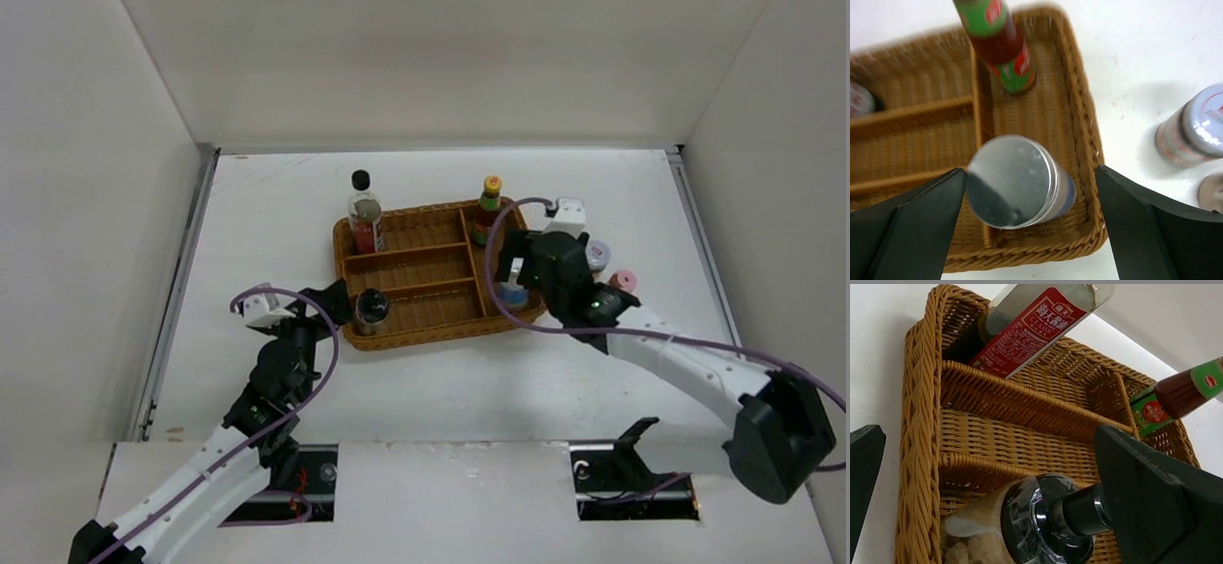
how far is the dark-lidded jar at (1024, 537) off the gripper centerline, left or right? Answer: Maybe 1.9 cm to the right.
